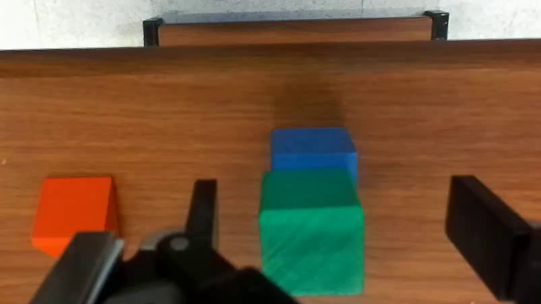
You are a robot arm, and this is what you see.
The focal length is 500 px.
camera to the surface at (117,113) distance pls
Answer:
19.9 centimetres.
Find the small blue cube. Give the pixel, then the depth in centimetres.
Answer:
(313,141), 18.2 centimetres
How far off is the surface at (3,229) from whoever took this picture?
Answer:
21.9 centimetres.
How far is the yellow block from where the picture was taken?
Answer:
I can't tell, because I don't see any yellow block.
